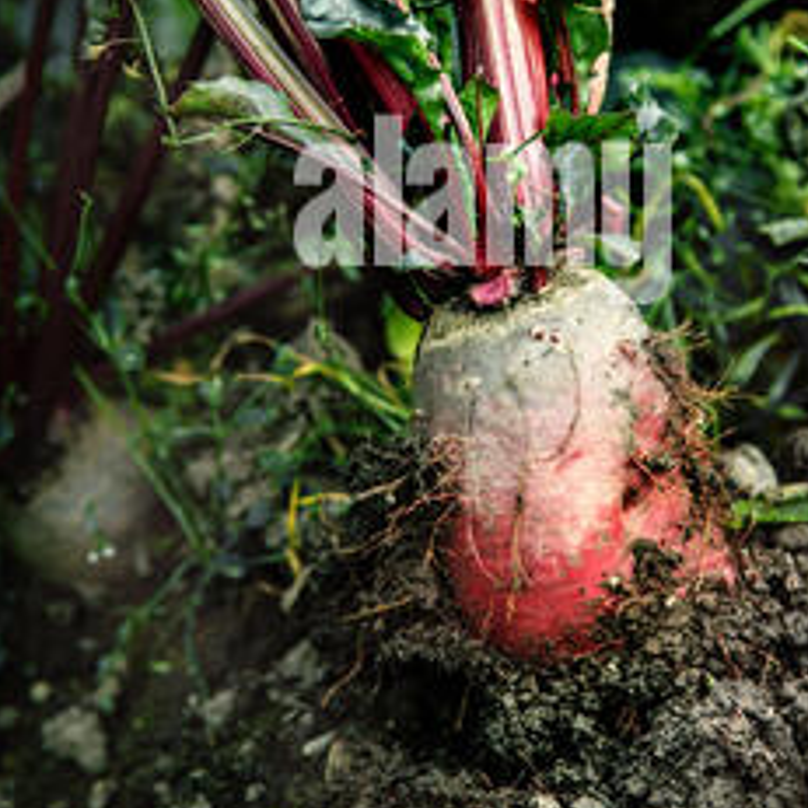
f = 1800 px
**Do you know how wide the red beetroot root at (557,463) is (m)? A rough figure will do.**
0.08 m.

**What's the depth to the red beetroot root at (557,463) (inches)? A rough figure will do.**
23 in.

